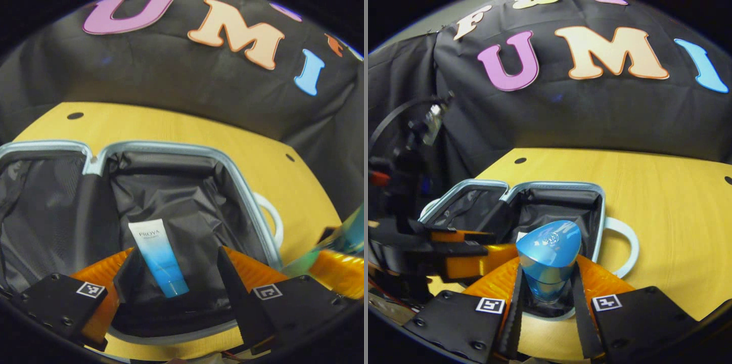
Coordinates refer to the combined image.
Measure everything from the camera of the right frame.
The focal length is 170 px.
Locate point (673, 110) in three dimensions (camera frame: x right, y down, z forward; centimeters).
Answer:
(45.7, -30.4, 40.9)

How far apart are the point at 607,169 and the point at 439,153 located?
0.914m

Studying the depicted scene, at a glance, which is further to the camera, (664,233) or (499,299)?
(664,233)

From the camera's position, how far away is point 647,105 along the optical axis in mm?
447

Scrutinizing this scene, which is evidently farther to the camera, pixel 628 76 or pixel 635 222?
pixel 628 76

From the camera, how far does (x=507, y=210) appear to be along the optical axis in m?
0.370

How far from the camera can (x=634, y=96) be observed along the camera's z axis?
1.459 ft

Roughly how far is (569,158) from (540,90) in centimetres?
34.5

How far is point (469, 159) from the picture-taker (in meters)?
0.901

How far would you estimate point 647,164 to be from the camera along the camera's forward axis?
52.2 cm

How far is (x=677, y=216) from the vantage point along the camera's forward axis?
30.5cm

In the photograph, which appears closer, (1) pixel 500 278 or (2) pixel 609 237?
(1) pixel 500 278

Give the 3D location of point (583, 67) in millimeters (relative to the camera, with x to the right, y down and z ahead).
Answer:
(121, -467, 436)

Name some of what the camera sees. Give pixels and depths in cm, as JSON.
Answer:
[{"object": "bottle", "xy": [547, 259], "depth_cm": 8.2}]

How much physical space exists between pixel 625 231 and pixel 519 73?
71.4 cm

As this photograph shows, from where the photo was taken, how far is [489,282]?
0.086 m

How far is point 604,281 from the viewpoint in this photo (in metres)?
0.088

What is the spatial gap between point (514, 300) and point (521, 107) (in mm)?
730
